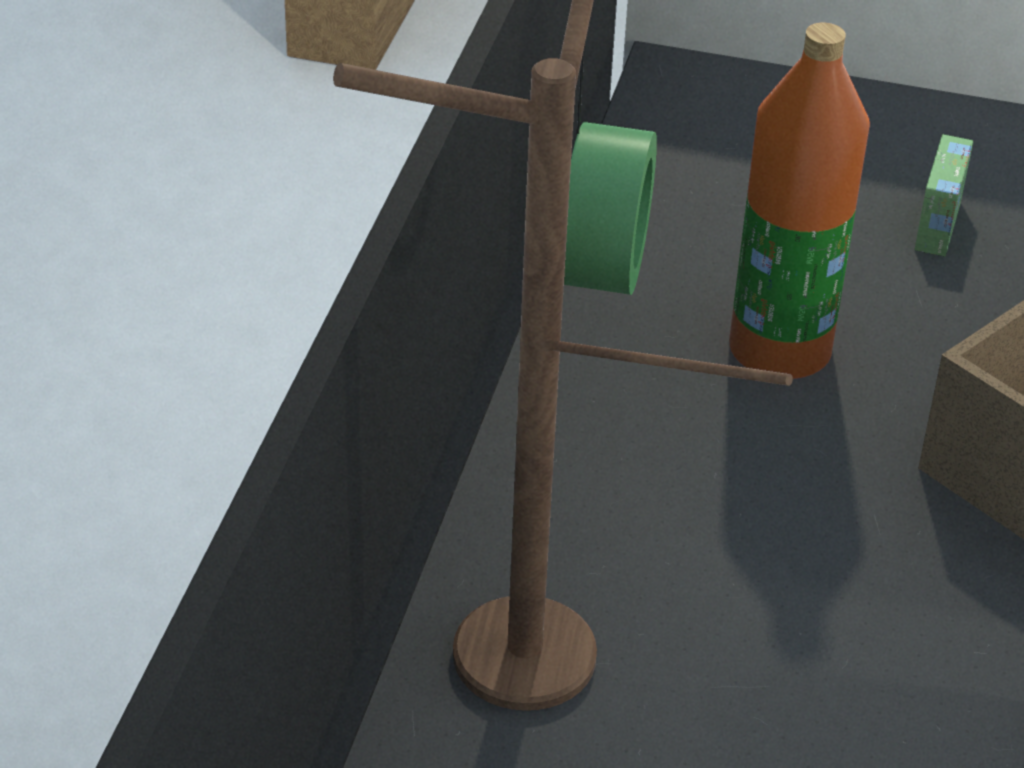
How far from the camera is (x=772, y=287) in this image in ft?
5.831

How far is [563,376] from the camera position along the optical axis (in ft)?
6.003

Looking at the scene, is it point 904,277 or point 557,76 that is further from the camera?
point 904,277

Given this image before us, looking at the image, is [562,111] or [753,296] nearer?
[562,111]

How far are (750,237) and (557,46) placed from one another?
0.287 metres

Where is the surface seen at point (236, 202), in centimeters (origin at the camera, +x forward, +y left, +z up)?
(352.3, 44.4, 29.2)

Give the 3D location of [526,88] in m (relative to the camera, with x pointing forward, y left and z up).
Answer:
(1.830, -0.012, 0.247)

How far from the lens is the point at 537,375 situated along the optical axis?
1397mm

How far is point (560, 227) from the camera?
1.322 meters

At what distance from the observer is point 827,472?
175.1cm

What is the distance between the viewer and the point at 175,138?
3.652 meters

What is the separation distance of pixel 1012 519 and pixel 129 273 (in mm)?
1962

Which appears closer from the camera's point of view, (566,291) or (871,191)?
(566,291)

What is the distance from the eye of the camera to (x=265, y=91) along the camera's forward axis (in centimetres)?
376.5

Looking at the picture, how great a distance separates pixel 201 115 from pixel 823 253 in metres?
2.131

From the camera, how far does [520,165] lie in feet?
6.130

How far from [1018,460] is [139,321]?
6.191ft
